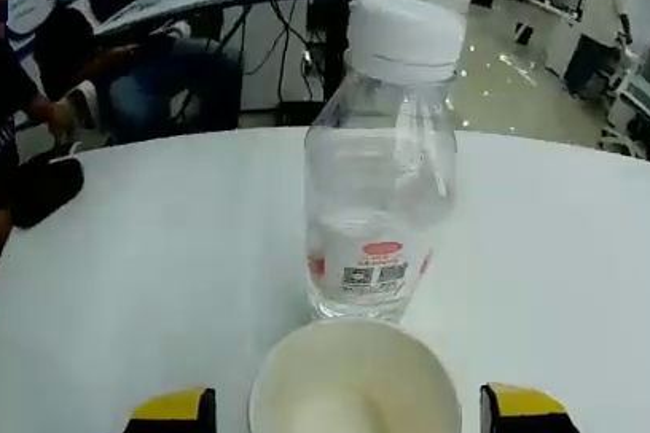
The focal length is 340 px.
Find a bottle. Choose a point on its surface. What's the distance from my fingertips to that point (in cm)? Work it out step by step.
Where the fingertips would meet: at (372, 385), depth ≈ 12.8 cm
Bottle: at (379, 144), depth ≈ 9.5 cm
Forward = object depth - fingertip depth = 9.5 - 12.8 = -3.3 cm
Right of the fingertips ≈ -0.1 cm
Down from the fingertips ≈ -8.6 cm
Distance = √(forward² + right² + down²) = √((-3.3)² + (-0.1)² + (-8.6)²) = 9.2 cm
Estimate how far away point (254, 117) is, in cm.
164.1
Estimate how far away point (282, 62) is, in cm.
142.7
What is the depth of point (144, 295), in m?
0.200
